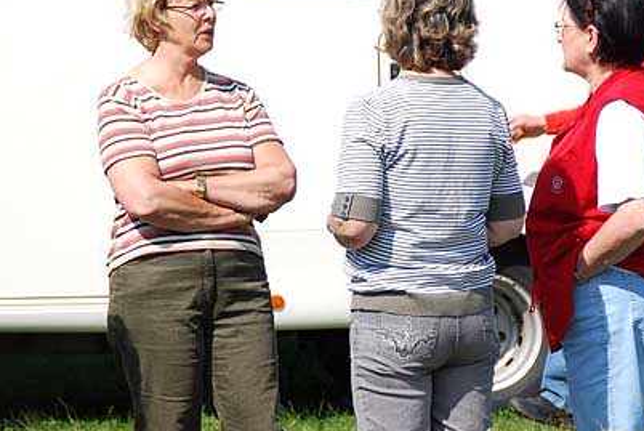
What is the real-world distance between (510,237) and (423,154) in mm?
587

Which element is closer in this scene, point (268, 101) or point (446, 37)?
point (446, 37)

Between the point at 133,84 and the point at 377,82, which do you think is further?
the point at 377,82

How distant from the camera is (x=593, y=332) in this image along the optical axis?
9.61m

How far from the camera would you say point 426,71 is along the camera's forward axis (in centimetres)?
927

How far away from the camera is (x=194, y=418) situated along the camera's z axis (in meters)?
10.2

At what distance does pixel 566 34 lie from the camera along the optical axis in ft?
31.6

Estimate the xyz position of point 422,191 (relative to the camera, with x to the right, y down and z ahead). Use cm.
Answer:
(26, -6, 920)

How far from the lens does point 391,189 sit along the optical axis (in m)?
9.21

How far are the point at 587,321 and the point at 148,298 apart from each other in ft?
4.24

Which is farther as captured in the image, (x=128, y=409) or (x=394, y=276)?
(x=128, y=409)

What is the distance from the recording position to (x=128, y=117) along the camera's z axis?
9.91m

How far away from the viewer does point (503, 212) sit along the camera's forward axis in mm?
9596

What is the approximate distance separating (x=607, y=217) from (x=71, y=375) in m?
11.1

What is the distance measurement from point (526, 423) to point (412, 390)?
298 inches

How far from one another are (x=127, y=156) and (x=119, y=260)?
1.37 ft

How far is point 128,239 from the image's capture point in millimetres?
10102

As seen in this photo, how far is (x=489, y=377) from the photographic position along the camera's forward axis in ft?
31.5

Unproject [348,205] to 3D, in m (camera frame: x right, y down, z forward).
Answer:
(0.07, -0.03, 9.10)

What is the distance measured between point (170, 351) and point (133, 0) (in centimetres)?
103

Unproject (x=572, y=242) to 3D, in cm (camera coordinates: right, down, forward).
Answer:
(69, 7, 954)
